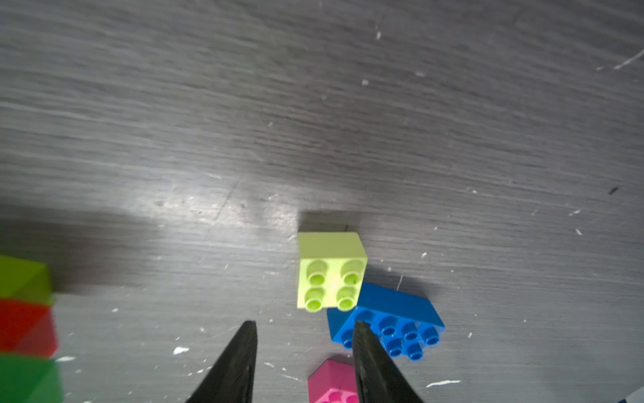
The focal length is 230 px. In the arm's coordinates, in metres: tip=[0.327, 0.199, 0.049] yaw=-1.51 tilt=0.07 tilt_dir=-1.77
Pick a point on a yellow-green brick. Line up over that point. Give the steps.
Yellow-green brick: at (332, 252)
Going straight down, the gripper lands at: (309, 299)
Error right in the picture ≈ 0.011 m
Error up in the picture ≈ 0.019 m
Picture right, in the arm's axes = (cos(yaw), sin(yaw)) = (cos(-1.51), sin(-1.51)) = (0.061, -0.998)
Picture up, in the arm's axes = (-sin(yaw), cos(yaw)) = (0.998, 0.061)
Move = error right * picture right + error up * picture up = 0.011 * (0.061, -0.998) + 0.019 * (0.998, 0.061) = (0.020, -0.010) m
New position = tip + move = (0.327, 0.199) + (0.020, -0.010) = (0.347, 0.189) m
Distance to move = sqrt(0.020^2 + (-0.010)^2) = 0.022 m
Lined up before the move (within 0.02 m)? 0.022 >= 0.02, so no
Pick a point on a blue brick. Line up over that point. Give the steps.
Blue brick: at (403, 319)
Going straight down, the gripper lands at: (309, 299)
Error right in the picture ≈ 0.055 m
Error up in the picture ≈ -0.026 m
Picture right, in the arm's axes = (cos(yaw), sin(yaw)) = (cos(-1.51), sin(-1.51)) = (0.061, -0.998)
Picture up, in the arm's axes = (-sin(yaw), cos(yaw)) = (0.998, 0.061)
Move = error right * picture right + error up * picture up = 0.055 * (0.061, -0.998) + (-0.026) * (0.998, 0.061) = (-0.023, -0.056) m
New position = tip + move = (0.327, 0.199) + (-0.023, -0.056) = (0.304, 0.143) m
Distance to move = sqrt((-0.023)^2 + (-0.056)^2) = 0.061 m
Lined up before the move (within 0.02 m)? 0.061 >= 0.02, so no
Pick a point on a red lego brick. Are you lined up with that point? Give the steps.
Red lego brick: at (332, 381)
Going straight down, the gripper lands at: (309, 299)
Error right in the picture ≈ 0.018 m
Error up in the picture ≈ -0.097 m
Picture right, in the arm's axes = (cos(yaw), sin(yaw)) = (cos(-1.51), sin(-1.51)) = (0.061, -0.998)
Picture up, in the arm's axes = (-sin(yaw), cos(yaw)) = (0.998, 0.061)
Move = error right * picture right + error up * picture up = 0.018 * (0.061, -0.998) + (-0.097) * (0.998, 0.061) = (-0.096, -0.024) m
New position = tip + move = (0.327, 0.199) + (-0.096, -0.024) = (0.231, 0.175) m
Distance to move = sqrt((-0.096)^2 + (-0.024)^2) = 0.099 m
Lined up (within 0.02 m)? 0.099 >= 0.02, so no
